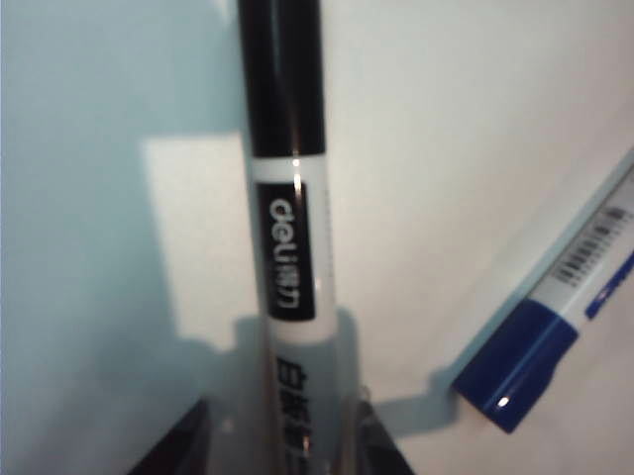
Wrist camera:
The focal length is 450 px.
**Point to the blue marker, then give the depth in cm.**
[535, 346], 11.3 centimeters

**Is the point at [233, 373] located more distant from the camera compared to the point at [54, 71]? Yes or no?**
yes

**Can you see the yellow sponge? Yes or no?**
no

